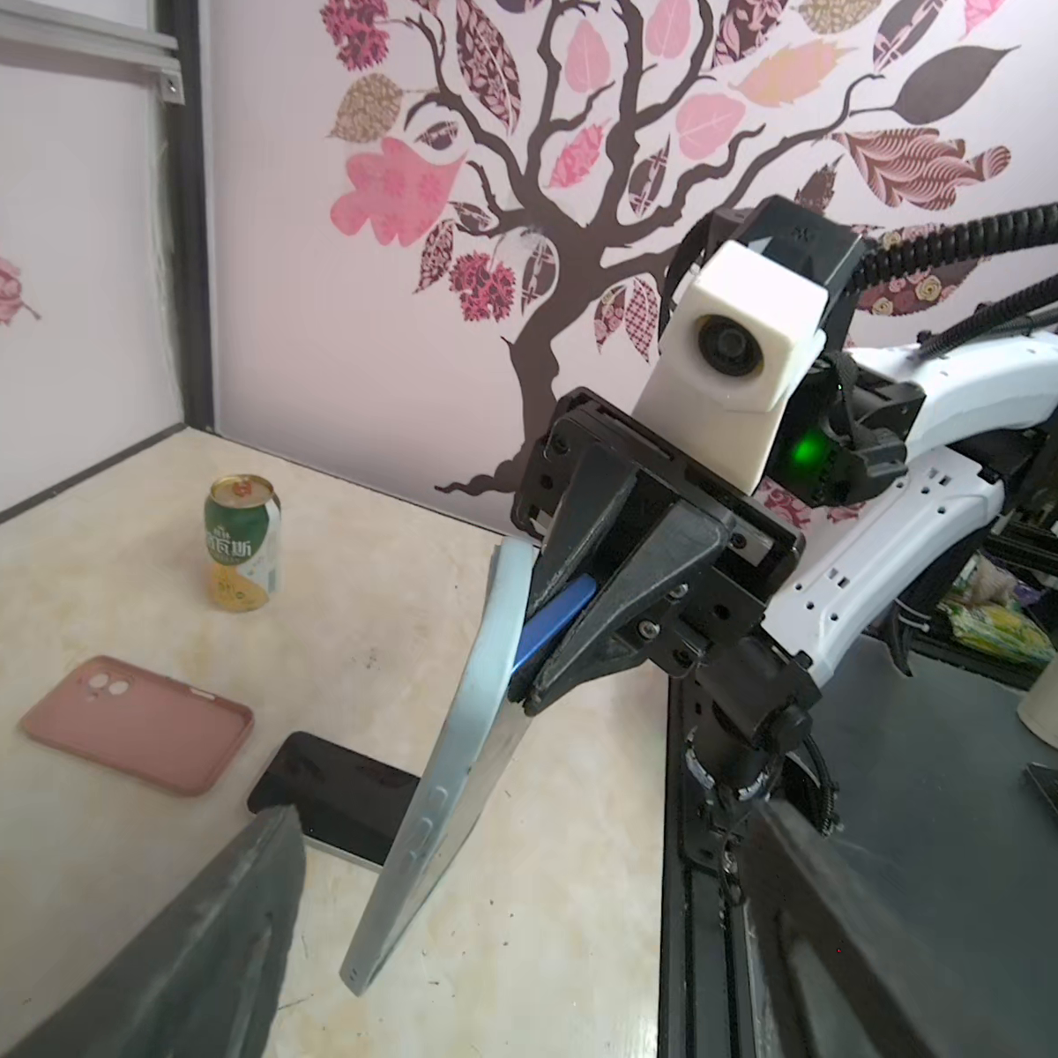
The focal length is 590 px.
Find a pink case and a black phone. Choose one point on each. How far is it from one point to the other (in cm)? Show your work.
Pink case: pixel (126, 718), depth ≈ 46.7 cm
Black phone: pixel (349, 795), depth ≈ 45.1 cm
Gap across the image ≈ 18.8 cm
Depth gap = 46.7 - 45.1 = 1.6 cm
Distance = √(gap across the image² + depth gap²) = √(18.8² + 1.6²) = 18.9 cm
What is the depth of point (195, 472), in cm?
76.3
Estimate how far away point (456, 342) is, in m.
0.794
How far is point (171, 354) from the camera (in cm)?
86.6
